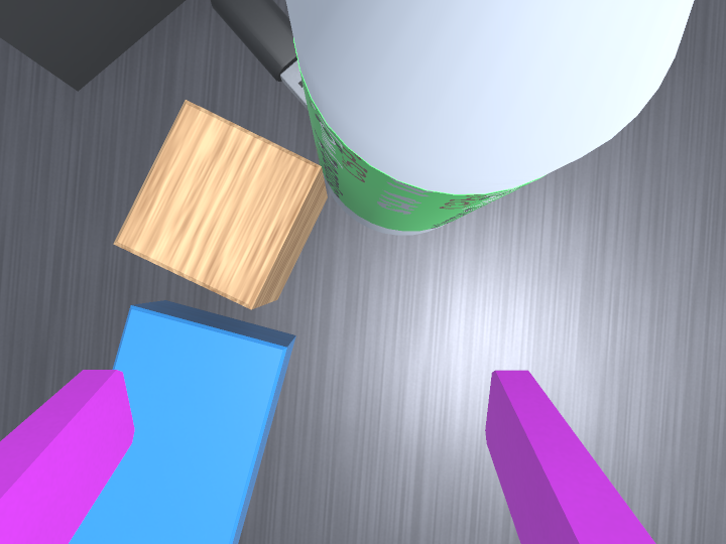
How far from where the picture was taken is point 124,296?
5.70 inches

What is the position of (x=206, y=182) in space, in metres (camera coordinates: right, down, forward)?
(-0.034, -0.019, 0.102)

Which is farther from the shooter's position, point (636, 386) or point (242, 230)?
point (636, 386)

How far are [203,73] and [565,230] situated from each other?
4.81 inches

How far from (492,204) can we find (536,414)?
0.291ft

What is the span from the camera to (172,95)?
14.6 centimetres

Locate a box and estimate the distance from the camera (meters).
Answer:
(190, 426), 0.120 meters

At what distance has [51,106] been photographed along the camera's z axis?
0.144 m

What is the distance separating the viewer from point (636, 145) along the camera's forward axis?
5.97 inches

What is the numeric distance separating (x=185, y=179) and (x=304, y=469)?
0.308ft

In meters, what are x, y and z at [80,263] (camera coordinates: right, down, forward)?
(-0.085, -0.003, 0.144)

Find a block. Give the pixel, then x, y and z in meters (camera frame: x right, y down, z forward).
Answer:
[225, 209], at (-0.029, -0.013, 0.103)

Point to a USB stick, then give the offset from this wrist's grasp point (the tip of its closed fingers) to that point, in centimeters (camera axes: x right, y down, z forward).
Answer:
(265, 37), offset (-1.8, -9.2, 4.8)

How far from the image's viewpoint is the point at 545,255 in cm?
15.0

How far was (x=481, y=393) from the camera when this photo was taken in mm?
149

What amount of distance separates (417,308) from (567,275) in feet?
0.158

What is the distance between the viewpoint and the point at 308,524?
0.481 ft

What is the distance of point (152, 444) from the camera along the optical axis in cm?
12.0

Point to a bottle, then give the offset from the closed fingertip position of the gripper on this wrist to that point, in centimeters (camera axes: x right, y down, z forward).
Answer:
(469, 95), offset (2.1, -4.3, -4.0)

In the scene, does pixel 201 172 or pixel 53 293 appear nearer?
pixel 201 172
